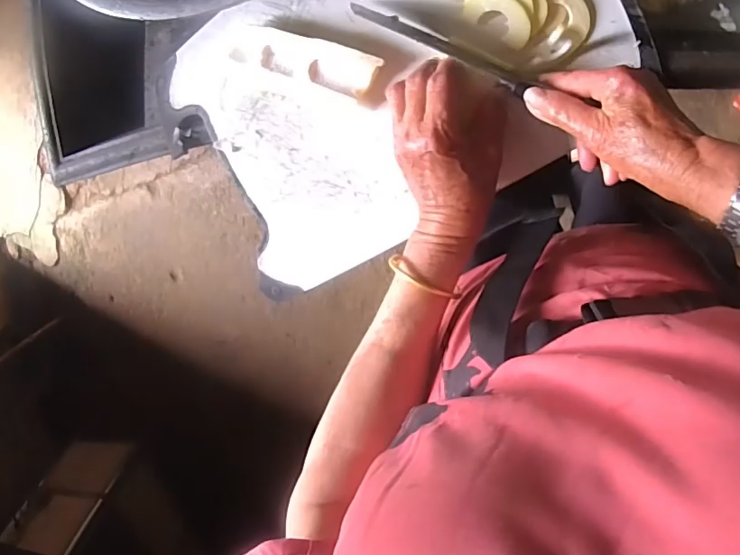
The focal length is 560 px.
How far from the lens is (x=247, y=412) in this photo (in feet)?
5.06

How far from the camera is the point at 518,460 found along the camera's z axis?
7.42 inches

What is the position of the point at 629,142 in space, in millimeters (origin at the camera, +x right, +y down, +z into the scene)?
(154, -85, 304)

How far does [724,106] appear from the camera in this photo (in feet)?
3.31

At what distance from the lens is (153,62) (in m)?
0.52

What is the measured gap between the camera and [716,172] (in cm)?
26.7

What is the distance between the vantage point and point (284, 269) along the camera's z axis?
0.51 m

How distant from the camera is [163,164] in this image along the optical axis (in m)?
1.37

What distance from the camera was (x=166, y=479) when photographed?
61.99 inches

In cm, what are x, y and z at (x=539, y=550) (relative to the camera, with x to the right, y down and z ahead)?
(4.9, 8.5, 15.0)

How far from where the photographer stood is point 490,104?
0.39m
